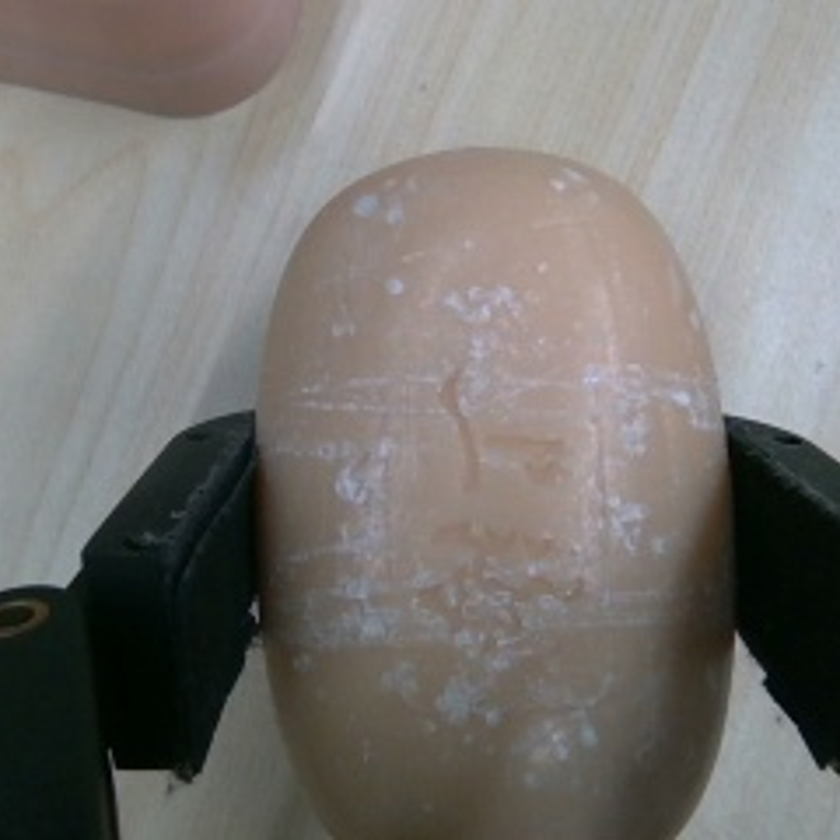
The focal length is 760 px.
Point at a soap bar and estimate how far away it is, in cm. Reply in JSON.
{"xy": [495, 488], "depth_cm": 7.5}
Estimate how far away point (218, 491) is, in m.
0.077
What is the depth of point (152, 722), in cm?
6.9
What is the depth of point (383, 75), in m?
0.140
